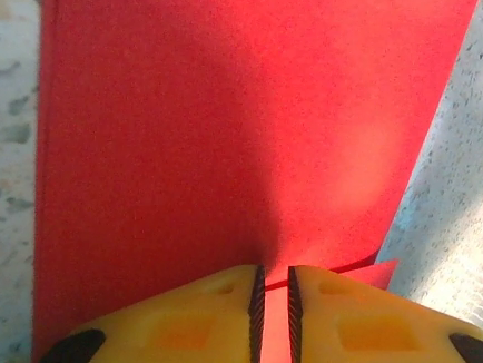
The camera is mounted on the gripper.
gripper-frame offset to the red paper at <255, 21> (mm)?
left 3 / up 56 / forward 1
